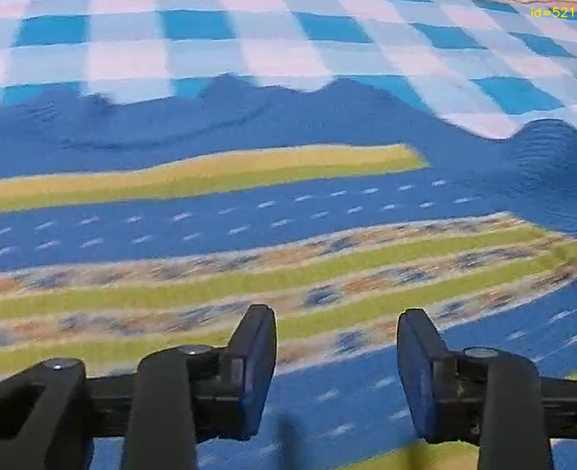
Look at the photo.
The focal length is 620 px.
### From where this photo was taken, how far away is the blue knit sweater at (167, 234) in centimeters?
In camera coordinates, the blue knit sweater at (167, 234) has a depth of 25.3cm.

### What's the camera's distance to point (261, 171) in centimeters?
Seen from the camera, point (261, 171) lies at a depth of 29.2cm.

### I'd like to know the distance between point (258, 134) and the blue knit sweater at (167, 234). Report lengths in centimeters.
distance from point (258, 134) to the blue knit sweater at (167, 234) is roughly 8.9cm

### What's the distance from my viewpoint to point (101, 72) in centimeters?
Point (101, 72) has a depth from the camera of 37.5cm.

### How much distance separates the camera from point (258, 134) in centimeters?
Point (258, 134) lies at roughly 31.7cm from the camera.

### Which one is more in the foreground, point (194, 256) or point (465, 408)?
Of point (194, 256) and point (465, 408), the shallower in depth is point (465, 408).

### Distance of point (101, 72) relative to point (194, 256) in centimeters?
The Euclidean distance from point (194, 256) to point (101, 72) measures 19.1cm.

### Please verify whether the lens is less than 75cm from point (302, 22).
Yes.

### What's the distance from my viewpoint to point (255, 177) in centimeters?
From the lens, point (255, 177) is about 28.8cm away.

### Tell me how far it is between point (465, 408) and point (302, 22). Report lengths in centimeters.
The vector from point (465, 408) to point (302, 22) has a length of 42.7cm.

